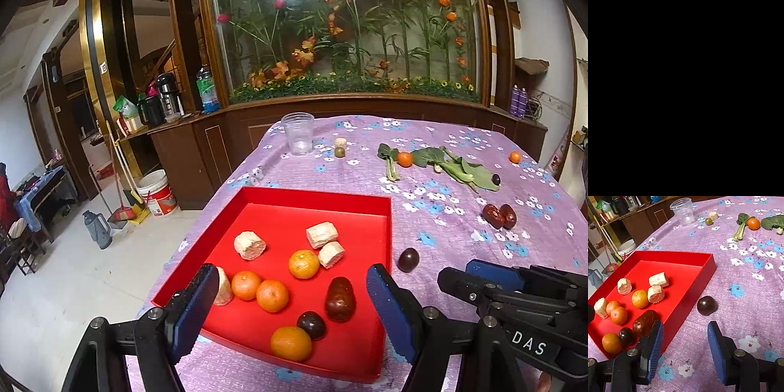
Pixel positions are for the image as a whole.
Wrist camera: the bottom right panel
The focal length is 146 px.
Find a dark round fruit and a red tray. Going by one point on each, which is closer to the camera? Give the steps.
Dark round fruit: at (707, 305), depth ~ 19.8 cm
Red tray: at (705, 267), depth ~ 23.7 cm
Compare the depths: 19.8 < 23.7
Answer: dark round fruit
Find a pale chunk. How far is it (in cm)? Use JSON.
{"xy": [713, 215], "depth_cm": 42.6}
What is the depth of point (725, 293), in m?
0.221
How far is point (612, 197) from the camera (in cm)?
166.4
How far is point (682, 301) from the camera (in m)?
0.200
